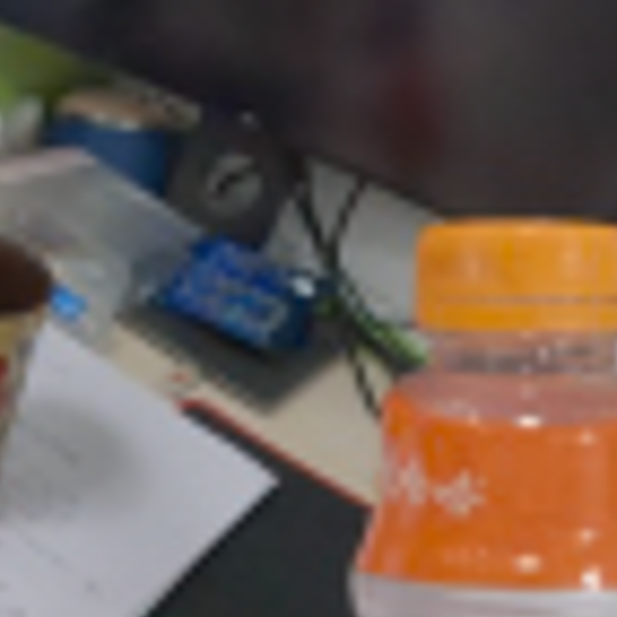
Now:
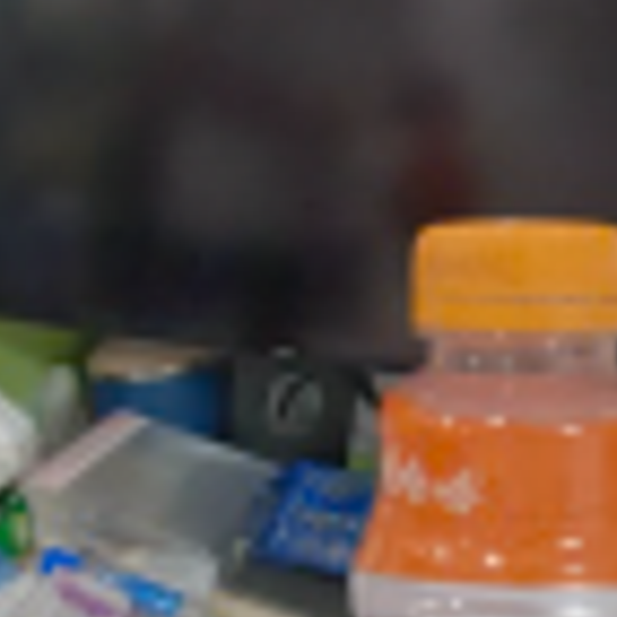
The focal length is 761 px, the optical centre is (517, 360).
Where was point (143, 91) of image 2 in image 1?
out of view
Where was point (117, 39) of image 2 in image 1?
out of view
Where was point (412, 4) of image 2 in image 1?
out of view
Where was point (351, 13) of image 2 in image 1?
out of view
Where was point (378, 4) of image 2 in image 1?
out of view
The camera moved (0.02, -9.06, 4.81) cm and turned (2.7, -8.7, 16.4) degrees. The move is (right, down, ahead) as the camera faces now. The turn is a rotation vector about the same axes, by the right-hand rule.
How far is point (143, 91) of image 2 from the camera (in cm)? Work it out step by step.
Same point in image 1: out of view, so can't triangulate
Depth ≈ 41.6 cm
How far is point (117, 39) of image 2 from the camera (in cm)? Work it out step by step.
Same point in image 1: out of view, so can't triangulate
Depth ≈ 40.0 cm
